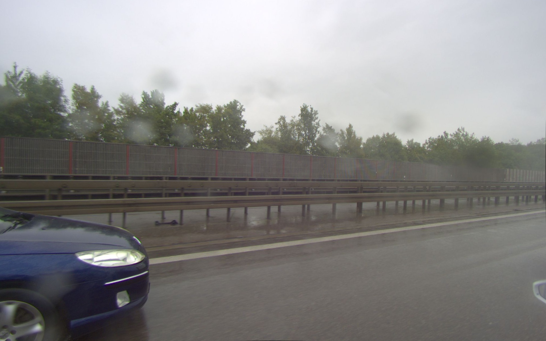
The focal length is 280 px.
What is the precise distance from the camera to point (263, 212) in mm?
8843

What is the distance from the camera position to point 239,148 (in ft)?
105

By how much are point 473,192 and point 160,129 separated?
83.6 feet

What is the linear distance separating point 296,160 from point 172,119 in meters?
14.5

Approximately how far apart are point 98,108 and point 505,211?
29.2 metres

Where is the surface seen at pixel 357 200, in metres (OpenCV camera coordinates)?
(3.19, 1.04, 10.89)

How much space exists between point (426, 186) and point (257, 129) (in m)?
25.0

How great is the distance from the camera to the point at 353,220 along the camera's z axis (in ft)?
28.3

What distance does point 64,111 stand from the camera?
23135 mm

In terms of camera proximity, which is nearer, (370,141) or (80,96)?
(80,96)

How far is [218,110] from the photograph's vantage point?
99.8 feet

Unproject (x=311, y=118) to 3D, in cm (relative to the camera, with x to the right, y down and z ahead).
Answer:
(503, -718, 3840)

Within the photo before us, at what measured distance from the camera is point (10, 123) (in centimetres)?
2213

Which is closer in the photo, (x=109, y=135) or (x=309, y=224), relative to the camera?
(x=309, y=224)

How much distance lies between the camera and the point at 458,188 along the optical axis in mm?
13489

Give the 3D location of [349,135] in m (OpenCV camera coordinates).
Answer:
(11.53, -5.57, 43.62)

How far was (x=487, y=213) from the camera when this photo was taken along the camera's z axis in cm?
1081

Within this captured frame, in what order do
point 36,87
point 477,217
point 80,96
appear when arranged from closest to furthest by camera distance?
point 477,217
point 36,87
point 80,96

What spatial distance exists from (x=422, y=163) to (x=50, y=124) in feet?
162

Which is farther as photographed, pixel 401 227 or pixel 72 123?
pixel 72 123

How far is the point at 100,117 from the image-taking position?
998 inches

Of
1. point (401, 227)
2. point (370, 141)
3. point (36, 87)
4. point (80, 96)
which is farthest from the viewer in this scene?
point (370, 141)

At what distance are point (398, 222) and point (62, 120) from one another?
92.0ft
